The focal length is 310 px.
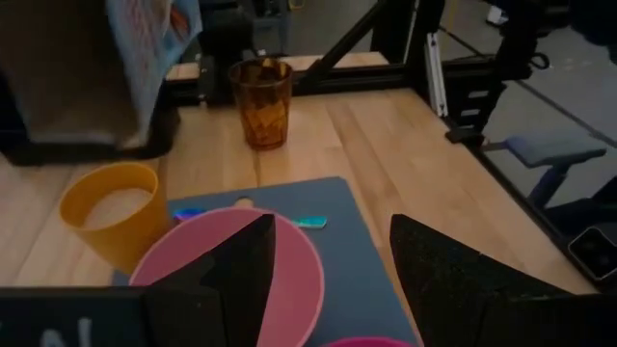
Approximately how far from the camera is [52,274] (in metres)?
0.33

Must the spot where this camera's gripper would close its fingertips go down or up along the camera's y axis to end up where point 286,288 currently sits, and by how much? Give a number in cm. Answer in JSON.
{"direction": "down", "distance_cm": 8.6}

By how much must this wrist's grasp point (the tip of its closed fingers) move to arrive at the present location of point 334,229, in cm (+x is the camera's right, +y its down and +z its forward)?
(1.8, 4.5, 26.6)

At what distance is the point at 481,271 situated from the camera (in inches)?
2.58

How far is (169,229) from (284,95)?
0.24 meters

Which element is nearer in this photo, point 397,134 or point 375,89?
point 397,134

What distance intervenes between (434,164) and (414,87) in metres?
0.24

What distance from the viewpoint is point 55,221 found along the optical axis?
0.38 metres

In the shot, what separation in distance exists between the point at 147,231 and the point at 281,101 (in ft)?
0.82

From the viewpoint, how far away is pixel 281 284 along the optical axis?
297 mm

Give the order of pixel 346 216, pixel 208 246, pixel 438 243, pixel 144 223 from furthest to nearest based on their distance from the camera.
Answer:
pixel 346 216 → pixel 208 246 → pixel 144 223 → pixel 438 243

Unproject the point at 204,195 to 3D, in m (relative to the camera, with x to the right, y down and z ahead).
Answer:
(-0.140, 0.025, 0.412)

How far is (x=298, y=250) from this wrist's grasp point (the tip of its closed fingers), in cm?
18.2

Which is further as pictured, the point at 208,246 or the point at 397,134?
the point at 397,134

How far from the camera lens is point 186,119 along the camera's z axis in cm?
54.5

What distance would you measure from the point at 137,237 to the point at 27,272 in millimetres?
167

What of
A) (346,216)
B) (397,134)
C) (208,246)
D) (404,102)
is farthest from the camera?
(404,102)

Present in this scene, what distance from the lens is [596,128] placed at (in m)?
2.26

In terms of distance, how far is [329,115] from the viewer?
0.57m

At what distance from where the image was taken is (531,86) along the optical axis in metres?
2.72

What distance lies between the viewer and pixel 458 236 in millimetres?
376

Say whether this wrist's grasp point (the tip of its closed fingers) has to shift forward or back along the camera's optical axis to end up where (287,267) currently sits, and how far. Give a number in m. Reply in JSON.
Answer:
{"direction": "forward", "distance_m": 0.186}

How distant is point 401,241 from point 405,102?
56.1 cm

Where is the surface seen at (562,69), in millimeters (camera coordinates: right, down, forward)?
(2438, -1032, 2987)

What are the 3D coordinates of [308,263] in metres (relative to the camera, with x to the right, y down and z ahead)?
(-0.001, 0.076, 0.271)

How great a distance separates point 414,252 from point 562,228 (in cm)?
41.7
